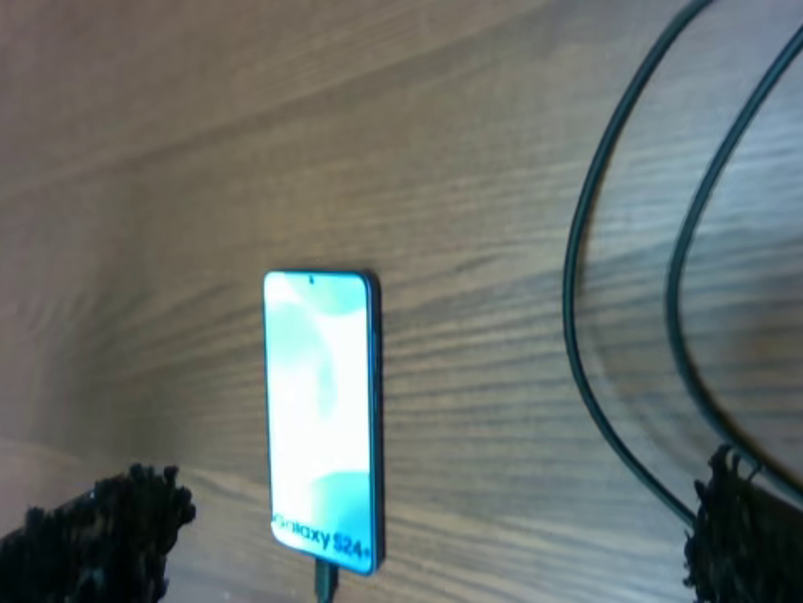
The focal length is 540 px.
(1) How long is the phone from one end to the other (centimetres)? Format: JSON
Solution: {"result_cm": 15.7}
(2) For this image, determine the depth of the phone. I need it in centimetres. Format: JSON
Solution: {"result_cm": 28.1}
